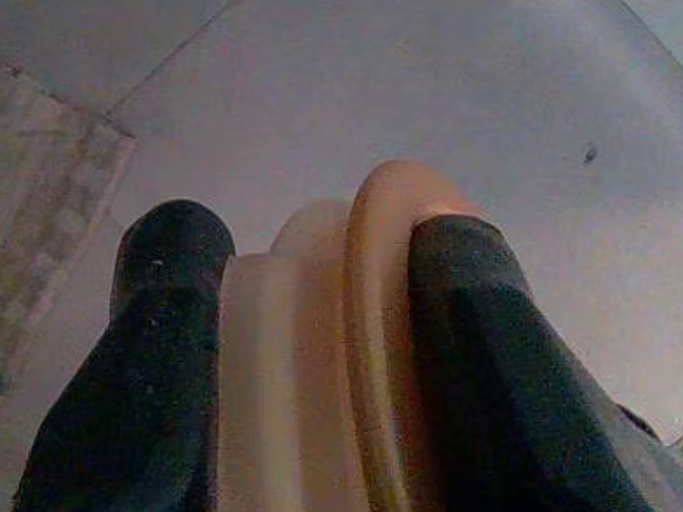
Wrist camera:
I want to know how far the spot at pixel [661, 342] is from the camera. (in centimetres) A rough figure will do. Depth: 69 centimetres.
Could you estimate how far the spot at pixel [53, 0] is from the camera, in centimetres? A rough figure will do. Its depth is about 67 centimetres.
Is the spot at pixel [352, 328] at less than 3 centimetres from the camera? nope
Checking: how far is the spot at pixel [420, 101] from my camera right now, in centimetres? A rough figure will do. Looks like 69 centimetres.
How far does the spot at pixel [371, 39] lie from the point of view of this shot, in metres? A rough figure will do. Looks like 0.68 metres.
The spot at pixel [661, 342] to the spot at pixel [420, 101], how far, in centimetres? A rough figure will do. 31 centimetres
